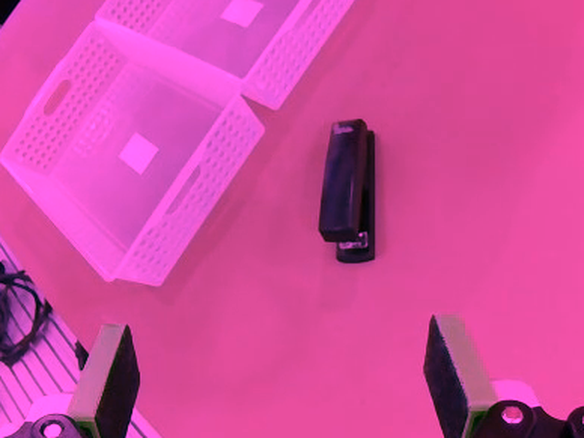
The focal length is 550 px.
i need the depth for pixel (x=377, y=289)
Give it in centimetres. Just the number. 44.1
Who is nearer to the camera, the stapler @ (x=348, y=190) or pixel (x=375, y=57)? stapler @ (x=348, y=190)
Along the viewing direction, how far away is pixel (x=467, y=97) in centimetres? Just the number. 45.9
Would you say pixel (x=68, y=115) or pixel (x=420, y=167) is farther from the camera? pixel (x=68, y=115)
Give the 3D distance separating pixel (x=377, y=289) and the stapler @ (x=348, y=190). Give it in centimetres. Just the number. 8.6
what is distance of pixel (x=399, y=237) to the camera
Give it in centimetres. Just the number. 44.6
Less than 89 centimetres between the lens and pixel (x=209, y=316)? Yep.
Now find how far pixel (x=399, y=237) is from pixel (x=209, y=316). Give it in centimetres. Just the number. 18.9
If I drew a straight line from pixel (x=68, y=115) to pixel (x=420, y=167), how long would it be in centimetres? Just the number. 45.3
